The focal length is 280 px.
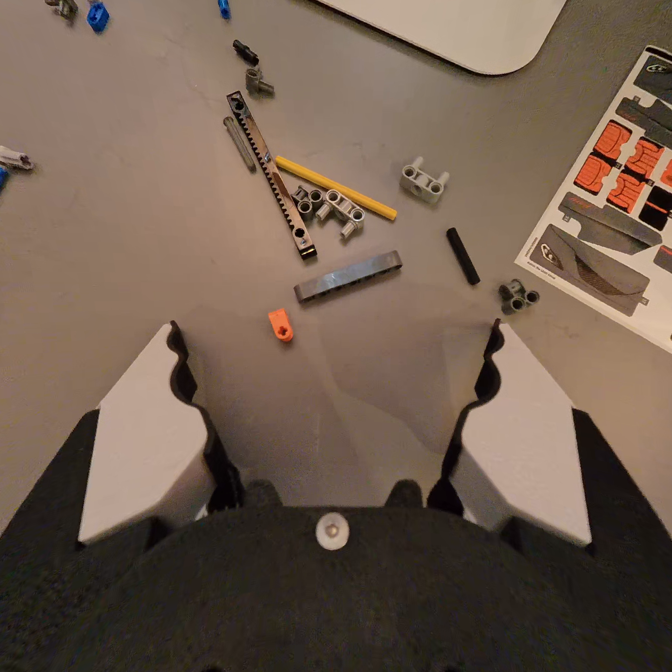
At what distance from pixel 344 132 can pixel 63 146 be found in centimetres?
15.7

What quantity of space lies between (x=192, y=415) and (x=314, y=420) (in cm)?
6.9

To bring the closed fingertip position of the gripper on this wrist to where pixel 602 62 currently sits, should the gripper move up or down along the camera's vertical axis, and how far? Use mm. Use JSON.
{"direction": "up", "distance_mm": 143}

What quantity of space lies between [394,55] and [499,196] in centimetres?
10.5

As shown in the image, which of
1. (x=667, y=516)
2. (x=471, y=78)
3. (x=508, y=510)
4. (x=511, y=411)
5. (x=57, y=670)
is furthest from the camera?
(x=471, y=78)

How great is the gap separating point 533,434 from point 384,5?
24.1cm

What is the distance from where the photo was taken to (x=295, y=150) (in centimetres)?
15.7

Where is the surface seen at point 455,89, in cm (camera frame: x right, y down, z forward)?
(6.9, -14.2, 16.2)

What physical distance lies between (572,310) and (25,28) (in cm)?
35.1

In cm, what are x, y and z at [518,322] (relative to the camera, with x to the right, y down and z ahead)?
(9.1, -0.7, 14.1)

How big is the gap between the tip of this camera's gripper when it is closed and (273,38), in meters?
0.167

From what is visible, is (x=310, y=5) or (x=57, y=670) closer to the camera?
(x=57, y=670)

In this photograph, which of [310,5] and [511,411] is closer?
[511,411]

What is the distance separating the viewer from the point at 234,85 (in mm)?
163

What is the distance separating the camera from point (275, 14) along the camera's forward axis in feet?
0.558

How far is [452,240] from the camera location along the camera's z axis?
0.145 meters

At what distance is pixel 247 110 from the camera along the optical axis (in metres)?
0.152

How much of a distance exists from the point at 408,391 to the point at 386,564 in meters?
0.096

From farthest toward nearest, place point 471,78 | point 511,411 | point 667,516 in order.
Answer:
1. point 471,78
2. point 667,516
3. point 511,411

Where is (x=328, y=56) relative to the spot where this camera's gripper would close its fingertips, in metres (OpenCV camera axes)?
(-0.005, -0.150, 0.013)

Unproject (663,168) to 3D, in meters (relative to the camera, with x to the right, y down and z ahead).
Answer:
(0.177, -0.091, 0.153)

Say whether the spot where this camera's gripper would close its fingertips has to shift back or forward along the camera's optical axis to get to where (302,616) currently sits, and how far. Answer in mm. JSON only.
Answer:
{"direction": "back", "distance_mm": 112}

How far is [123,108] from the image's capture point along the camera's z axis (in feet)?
0.528

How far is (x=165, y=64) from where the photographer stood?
16.5 cm

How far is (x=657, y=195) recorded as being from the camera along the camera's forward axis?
15.0 cm

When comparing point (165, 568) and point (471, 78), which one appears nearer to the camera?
point (165, 568)

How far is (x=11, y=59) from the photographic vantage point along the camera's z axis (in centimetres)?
16.6
